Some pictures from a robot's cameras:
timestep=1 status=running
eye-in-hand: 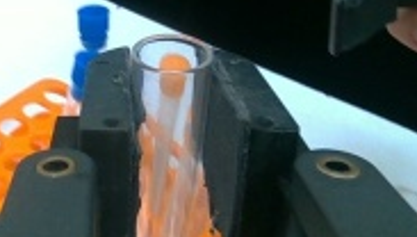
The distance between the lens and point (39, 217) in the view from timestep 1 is 0.061 m.
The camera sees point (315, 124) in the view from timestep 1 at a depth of 0.465 m.
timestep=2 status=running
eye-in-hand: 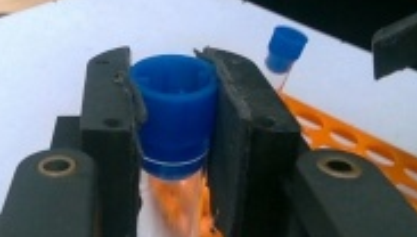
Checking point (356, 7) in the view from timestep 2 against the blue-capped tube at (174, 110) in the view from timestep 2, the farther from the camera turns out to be point (356, 7) in the view from timestep 2.
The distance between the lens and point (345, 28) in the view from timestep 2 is 1.194 m.
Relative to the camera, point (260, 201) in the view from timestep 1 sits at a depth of 0.086 m.
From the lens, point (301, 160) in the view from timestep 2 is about 0.079 m away.
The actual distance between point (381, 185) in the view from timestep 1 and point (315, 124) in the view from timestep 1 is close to 0.394 m.
